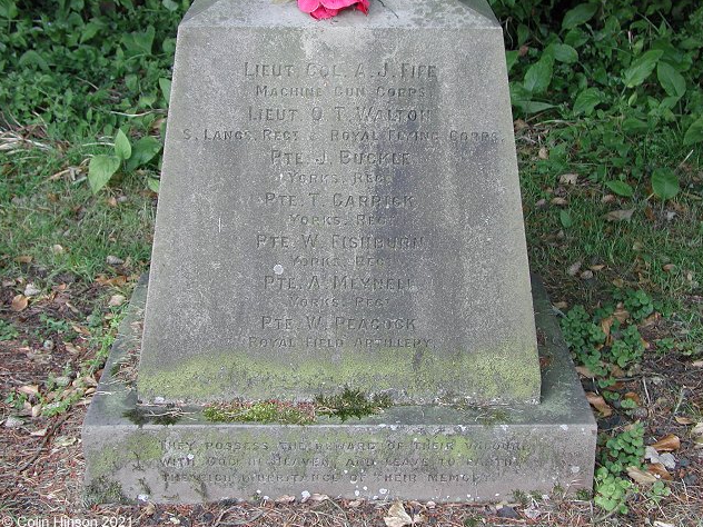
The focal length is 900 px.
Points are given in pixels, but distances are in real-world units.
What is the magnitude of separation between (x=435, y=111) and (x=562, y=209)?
6.86 ft

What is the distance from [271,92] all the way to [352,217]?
19.0 inches

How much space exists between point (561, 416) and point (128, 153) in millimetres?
2904

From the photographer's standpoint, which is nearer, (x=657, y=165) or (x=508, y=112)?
(x=508, y=112)

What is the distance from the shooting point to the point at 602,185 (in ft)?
16.1

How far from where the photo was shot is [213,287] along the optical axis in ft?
10.1

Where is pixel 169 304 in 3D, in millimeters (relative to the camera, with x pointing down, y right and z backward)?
(138, -619, -3081)

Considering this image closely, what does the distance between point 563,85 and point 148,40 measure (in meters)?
2.58

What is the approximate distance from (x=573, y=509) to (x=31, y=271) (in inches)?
115

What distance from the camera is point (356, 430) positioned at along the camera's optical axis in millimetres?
3075

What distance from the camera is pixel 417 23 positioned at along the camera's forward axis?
2799 mm

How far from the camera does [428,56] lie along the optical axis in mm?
2824

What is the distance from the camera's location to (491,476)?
123 inches

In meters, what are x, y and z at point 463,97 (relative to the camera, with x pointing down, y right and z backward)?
(-0.53, 0.35, -2.86)

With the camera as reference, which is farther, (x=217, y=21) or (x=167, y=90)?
(x=167, y=90)

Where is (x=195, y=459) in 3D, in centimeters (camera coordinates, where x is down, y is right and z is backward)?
(67, -54, -310)

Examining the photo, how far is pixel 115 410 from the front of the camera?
3138 millimetres

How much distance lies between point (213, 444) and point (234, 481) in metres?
0.17

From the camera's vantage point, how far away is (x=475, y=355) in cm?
314

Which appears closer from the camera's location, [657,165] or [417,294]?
[417,294]

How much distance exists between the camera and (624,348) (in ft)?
12.6
